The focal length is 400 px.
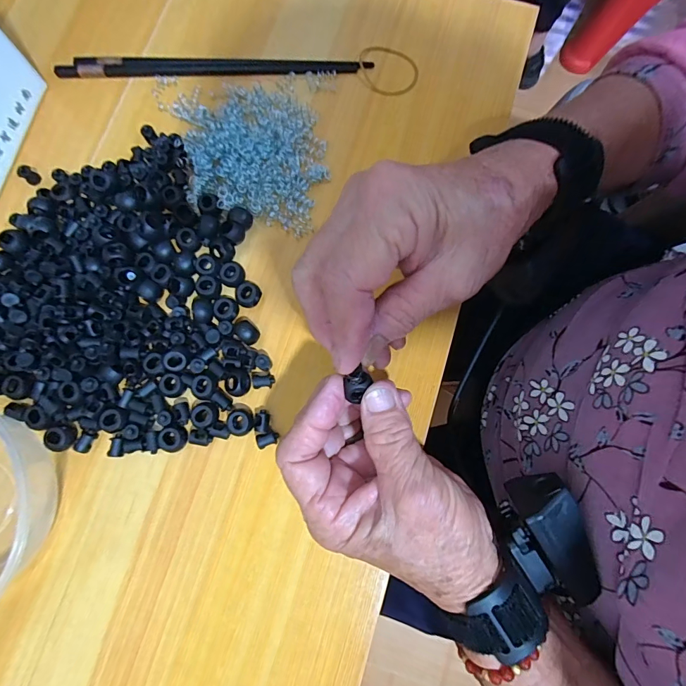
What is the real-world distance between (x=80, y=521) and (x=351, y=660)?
7.59 inches

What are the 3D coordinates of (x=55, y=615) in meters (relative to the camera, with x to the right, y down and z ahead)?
(-0.178, 0.169, 0.246)

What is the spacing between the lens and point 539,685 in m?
0.19

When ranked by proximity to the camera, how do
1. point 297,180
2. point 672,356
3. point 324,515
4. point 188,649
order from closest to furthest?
point 324,515, point 672,356, point 188,649, point 297,180

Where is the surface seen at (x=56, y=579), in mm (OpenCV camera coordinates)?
(-181, 149, 250)

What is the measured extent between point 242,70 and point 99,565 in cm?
37.3

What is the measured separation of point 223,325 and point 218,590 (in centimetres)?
16.8

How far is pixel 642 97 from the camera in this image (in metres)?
0.22

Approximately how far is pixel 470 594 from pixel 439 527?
4.1cm

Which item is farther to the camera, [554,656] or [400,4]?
[400,4]

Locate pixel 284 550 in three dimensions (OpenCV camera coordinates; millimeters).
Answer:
(-37, 133, 254)

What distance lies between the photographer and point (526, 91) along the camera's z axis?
922 millimetres

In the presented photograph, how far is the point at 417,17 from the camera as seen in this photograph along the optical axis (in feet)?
1.10

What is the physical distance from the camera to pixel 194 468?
26.2 cm

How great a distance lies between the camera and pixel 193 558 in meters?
0.25

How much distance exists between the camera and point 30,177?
0.29 metres

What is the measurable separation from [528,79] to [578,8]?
0.989ft

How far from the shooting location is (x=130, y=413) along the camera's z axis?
0.852 feet

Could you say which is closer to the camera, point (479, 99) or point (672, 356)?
point (672, 356)

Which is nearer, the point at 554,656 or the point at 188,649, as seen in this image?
the point at 554,656

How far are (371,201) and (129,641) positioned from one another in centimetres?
29.0

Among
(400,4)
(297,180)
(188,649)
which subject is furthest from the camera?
(400,4)

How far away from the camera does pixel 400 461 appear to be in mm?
192
